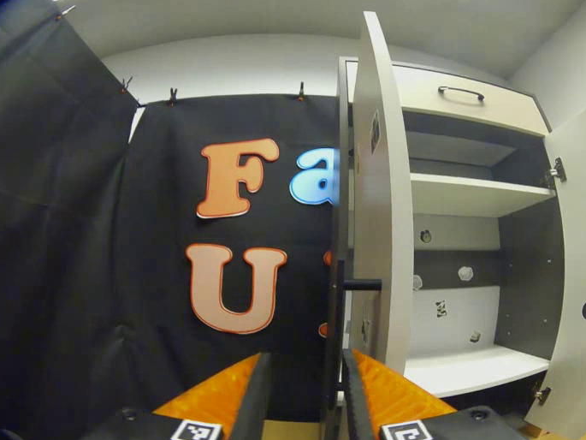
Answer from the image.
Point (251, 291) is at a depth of 53.5 centimeters.
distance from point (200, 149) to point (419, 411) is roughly 65.7 centimeters
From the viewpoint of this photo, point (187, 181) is 59.1 centimeters away.
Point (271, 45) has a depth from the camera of 148.2 centimeters.
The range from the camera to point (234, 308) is 53.0 centimeters.
